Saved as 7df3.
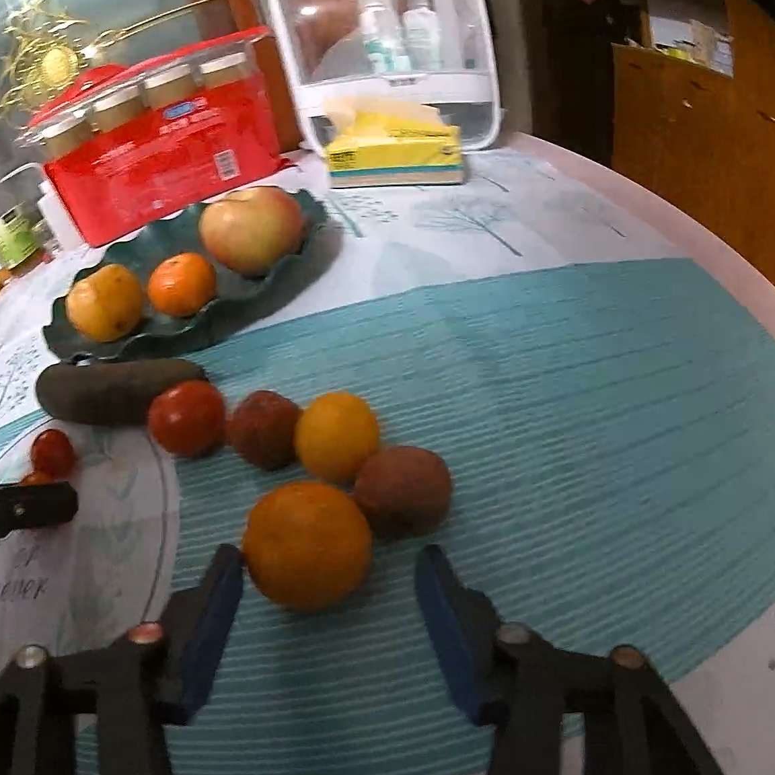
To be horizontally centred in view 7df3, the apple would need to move right.
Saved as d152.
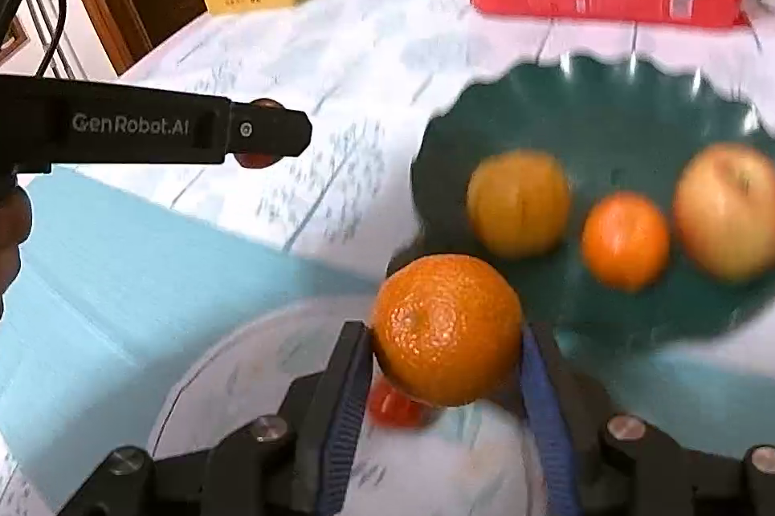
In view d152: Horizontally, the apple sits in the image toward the right.
